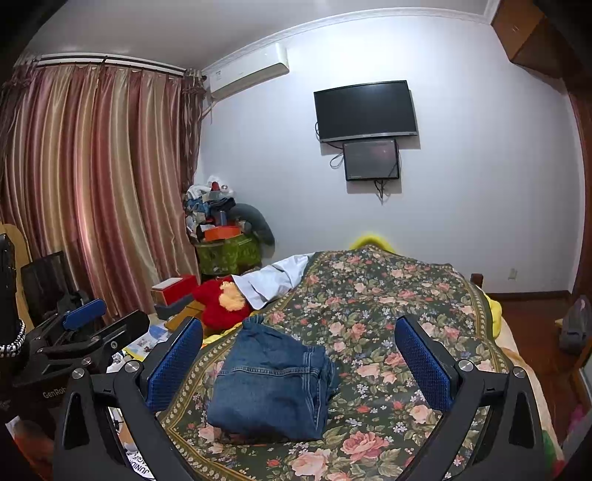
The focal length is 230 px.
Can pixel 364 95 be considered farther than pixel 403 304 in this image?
Yes

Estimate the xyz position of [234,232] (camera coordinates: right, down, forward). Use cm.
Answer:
(-52.6, -14.0, 184.4)

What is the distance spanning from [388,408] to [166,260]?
195.9cm

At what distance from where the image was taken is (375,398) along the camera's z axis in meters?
0.346

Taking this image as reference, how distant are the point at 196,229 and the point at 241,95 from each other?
4.591 ft

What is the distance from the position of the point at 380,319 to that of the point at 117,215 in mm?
1826

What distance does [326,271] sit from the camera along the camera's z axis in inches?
38.32

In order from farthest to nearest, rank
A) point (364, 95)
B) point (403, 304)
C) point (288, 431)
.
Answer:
point (364, 95)
point (403, 304)
point (288, 431)

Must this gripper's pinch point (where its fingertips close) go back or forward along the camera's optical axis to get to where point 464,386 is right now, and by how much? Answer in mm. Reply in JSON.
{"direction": "back", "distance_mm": 80}

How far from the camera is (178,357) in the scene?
0.280 ft

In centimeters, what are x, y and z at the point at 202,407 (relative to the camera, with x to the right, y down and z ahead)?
(-21.3, 35.1, 38.3)

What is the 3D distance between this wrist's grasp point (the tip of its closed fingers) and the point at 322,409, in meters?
0.300

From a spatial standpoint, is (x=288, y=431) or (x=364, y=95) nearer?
(x=288, y=431)

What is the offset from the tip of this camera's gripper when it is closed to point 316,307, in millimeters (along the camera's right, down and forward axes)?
(63, 157, 618)

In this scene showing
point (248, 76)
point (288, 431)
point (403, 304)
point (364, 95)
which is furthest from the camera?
point (248, 76)

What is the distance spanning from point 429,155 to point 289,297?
1414 mm

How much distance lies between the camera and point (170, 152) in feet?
5.838

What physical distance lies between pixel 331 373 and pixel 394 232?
143.5 centimetres

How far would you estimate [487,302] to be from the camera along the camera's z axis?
0.528m

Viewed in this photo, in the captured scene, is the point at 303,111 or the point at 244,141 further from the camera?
the point at 244,141

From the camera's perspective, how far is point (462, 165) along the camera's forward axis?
126.2 centimetres

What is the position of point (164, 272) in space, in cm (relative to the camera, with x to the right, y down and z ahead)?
(-116.9, 19.7, 174.8)

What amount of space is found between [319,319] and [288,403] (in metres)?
0.389

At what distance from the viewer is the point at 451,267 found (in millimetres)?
901

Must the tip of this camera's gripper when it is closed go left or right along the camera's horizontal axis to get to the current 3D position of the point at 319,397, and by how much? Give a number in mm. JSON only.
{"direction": "right", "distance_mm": 36}

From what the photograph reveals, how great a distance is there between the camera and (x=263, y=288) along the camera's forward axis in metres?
0.911

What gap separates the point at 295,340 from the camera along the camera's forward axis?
1.556ft
